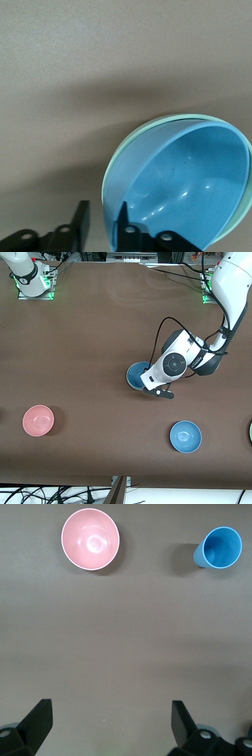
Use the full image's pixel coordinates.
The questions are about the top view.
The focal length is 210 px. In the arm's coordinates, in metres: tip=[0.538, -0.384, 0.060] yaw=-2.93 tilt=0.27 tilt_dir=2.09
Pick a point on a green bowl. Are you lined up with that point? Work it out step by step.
Green bowl: pixel (251, 192)
Where the gripper would land: (102, 214)
Offset right in the picture ≈ 0.131 m
Offset up in the picture ≈ 0.000 m
Picture right, in the arm's axes = (cos(yaw), sin(yaw)) = (cos(-2.93), sin(-2.93)) = (-0.978, -0.210)
Picture up, in the arm's axes = (-sin(yaw), cos(yaw)) = (0.210, -0.978)
Move = offset right · picture right + offset up · picture up = 0.131 · (-0.978, -0.210) + 0.000 · (0.210, -0.978) = (-0.128, -0.028) m
Target = tip + move = (0.538, -0.384) + (-0.128, -0.028) = (0.410, -0.412) m
Length of the move = √((-0.128)² + (-0.028)²) = 0.131 m
Lined up (within 0.02 m)? 0.131 ≥ 0.02, so no
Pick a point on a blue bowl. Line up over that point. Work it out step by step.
Blue bowl: pixel (190, 175)
Where the gripper would land: (102, 214)
Offset right in the picture ≈ 0.088 m
Offset up in the picture ≈ 0.005 m
Picture right, in the arm's axes = (cos(yaw), sin(yaw)) = (cos(-2.93), sin(-2.93)) = (-0.978, -0.210)
Picture up, in the arm's axes = (-sin(yaw), cos(yaw)) = (0.210, -0.978)
Move = offset right · picture right + offset up · picture up = 0.088 · (-0.978, -0.210) + 0.005 · (0.210, -0.978) = (-0.085, -0.023) m
Target = tip + move = (0.538, -0.384) + (-0.085, -0.023) = (0.453, -0.407) m
Length of the move = √((-0.085)² + (-0.023)²) = 0.088 m
Already lined up (within 0.02 m)? 0.088 ≥ 0.02, so no
